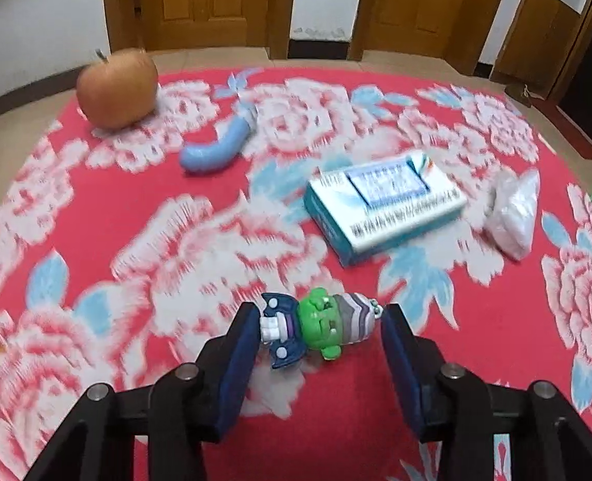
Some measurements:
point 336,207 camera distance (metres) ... 0.161
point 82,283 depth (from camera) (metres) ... 0.145
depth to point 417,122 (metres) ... 0.259
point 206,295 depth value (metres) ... 0.149
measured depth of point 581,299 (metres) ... 0.156
